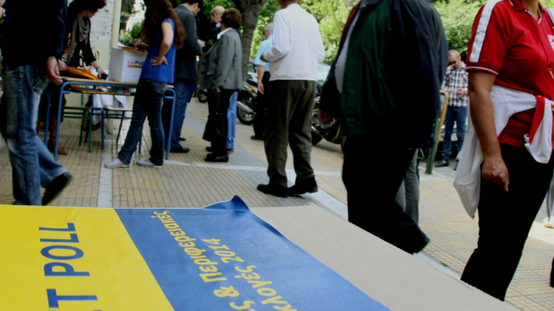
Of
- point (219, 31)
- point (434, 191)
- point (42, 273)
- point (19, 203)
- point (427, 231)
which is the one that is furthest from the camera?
point (219, 31)

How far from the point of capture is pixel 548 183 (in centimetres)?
274

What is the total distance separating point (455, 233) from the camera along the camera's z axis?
562cm

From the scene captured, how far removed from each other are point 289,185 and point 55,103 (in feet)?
9.81

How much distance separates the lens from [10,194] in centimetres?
520

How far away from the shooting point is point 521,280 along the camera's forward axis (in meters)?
4.42

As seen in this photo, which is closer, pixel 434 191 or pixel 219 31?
pixel 434 191

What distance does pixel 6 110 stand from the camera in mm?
4007

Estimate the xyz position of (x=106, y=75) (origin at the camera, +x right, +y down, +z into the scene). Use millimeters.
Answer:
(-2176, -1020, 8208)

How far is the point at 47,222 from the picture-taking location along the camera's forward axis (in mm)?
1057

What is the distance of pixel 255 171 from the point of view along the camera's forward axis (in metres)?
7.60

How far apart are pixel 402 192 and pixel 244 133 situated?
7.72 m

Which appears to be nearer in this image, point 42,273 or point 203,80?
point 42,273

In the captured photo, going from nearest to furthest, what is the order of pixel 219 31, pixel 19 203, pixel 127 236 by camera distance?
pixel 127 236 → pixel 19 203 → pixel 219 31

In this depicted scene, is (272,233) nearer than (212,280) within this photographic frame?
No

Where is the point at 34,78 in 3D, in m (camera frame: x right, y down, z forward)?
(-1.50, -0.48, 3.98)

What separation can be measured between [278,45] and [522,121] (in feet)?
12.6

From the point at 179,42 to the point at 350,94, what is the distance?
422 centimetres

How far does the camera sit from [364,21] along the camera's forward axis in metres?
3.26

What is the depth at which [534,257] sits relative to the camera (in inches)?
201

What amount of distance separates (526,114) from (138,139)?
479 cm

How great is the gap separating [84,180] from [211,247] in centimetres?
519

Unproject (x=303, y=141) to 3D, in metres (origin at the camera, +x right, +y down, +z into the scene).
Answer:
(0.26, -0.15, 6.40)
